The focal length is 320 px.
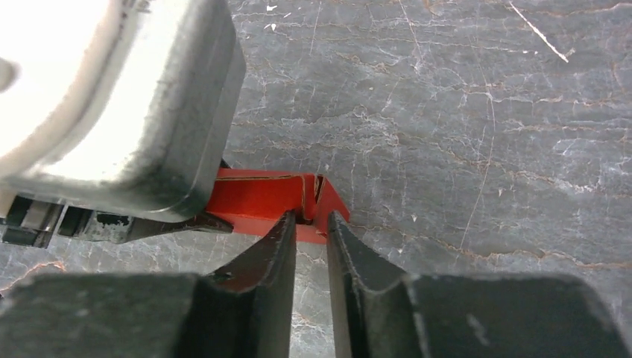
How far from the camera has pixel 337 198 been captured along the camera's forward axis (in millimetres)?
180

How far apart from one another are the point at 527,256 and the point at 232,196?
17.7 centimetres

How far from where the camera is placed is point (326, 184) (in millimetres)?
161

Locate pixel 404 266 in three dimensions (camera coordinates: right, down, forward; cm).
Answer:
(5.8, 5.6, 20.8)

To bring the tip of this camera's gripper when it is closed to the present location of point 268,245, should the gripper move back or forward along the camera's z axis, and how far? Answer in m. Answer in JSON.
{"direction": "back", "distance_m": 0.049}

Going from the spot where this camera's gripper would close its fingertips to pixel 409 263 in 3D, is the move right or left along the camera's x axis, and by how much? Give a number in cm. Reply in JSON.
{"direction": "right", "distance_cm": 6.3}

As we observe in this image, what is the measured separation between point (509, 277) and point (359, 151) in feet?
0.69

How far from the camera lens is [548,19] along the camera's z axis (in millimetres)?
241

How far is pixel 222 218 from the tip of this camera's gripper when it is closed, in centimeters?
6.0

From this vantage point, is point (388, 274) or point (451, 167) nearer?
point (388, 274)

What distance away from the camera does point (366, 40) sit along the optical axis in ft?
0.90

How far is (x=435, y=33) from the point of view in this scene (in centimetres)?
26.1

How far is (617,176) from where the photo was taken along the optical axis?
196mm

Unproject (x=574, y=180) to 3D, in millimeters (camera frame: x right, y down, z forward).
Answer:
(163, 1, 201)

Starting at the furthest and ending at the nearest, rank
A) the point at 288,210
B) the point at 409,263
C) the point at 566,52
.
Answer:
the point at 566,52 → the point at 409,263 → the point at 288,210

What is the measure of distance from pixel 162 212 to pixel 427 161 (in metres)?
0.20

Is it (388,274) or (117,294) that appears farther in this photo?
(388,274)

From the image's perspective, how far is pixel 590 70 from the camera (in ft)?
0.72

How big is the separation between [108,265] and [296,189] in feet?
0.68

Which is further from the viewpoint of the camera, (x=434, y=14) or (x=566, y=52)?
(x=434, y=14)

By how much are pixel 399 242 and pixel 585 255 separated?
105 millimetres

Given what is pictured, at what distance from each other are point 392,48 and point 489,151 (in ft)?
0.38

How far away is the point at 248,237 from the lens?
0.24 meters

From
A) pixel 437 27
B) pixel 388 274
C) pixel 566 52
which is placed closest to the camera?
pixel 388 274

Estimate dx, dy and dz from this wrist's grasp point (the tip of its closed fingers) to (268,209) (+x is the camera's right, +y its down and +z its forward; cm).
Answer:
(-2.1, -0.2, 0.9)

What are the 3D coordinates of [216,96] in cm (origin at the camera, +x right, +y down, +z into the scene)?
(-1.8, -1.5, 5.8)

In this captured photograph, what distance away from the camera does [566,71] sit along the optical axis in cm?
22.5
